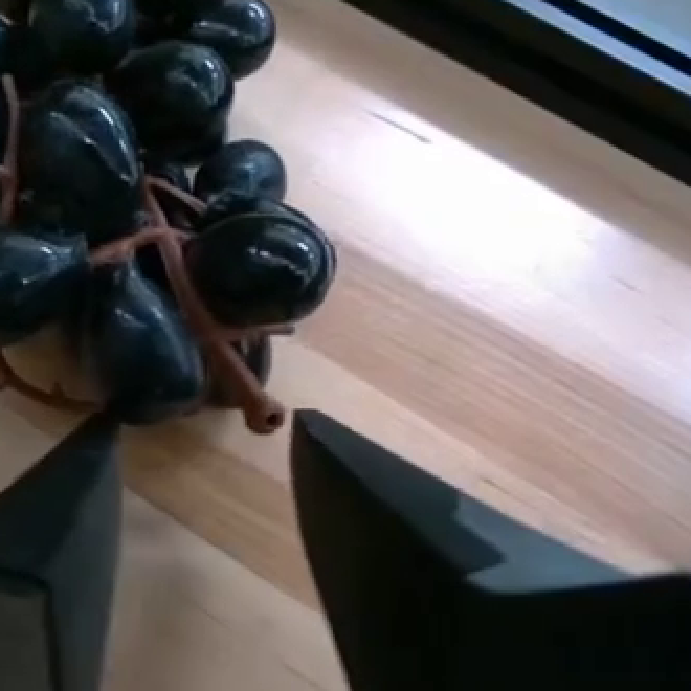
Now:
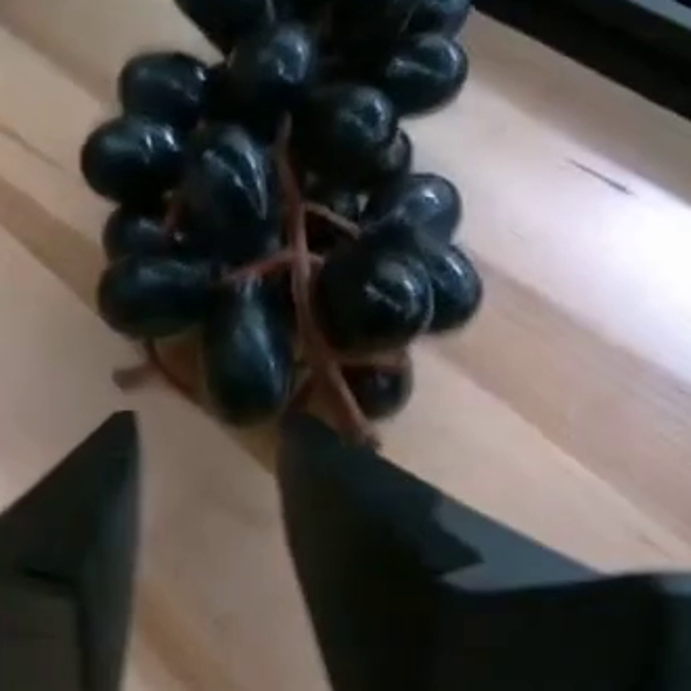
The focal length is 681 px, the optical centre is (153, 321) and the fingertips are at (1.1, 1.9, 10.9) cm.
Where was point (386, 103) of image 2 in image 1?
[218, 61]
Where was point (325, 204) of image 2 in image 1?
[163, 177]
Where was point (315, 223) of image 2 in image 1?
[160, 196]
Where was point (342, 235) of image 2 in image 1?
[184, 211]
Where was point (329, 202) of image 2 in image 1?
[164, 175]
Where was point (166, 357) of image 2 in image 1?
[19, 365]
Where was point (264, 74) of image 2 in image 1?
[74, 22]
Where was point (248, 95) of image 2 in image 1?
[54, 52]
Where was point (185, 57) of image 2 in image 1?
out of view
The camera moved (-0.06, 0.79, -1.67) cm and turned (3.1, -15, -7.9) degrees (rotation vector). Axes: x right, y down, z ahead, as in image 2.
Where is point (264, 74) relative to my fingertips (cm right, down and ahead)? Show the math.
Match in image 1: (74, 22)
Lens distortion: too large to triangulate
Estimated depth ≈ 12.0 cm
Right of the camera = (x - centre x) · depth / focal length = (264 - 153) · 12.0 / 681 = 2.0 cm
Down from the camera = (y - centre y) · depth / focal length = (74 - 321) · 12.0 / 681 = -4.4 cm
Offset = (right, down, depth) - fingertips = (2.0, -4.4, 12.0) - (1.1, 1.9, 10.9) = (0.9, -6.3, 1.1) cm
If I closed now, would that point be between the fingertips? no
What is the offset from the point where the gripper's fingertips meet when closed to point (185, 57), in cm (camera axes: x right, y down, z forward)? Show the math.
Match in image 1: out of view, so can't triangulate
Estimated depth ≈ 13.3 cm
Right of the camera = (x - centre x) · depth / focal length = (185 - 153) · 13.3 / 681 = 0.6 cm
Down from the camera = (y - centre y) · depth / focal length = (57 - 321) · 13.3 / 681 = -5.2 cm
Offset = (right, down, depth) - fingertips = (0.6, -5.2, 13.3) - (1.1, 1.9, 10.9) = (-0.5, -7.1, 2.4) cm
If I closed now, would that point be between the fingertips? no
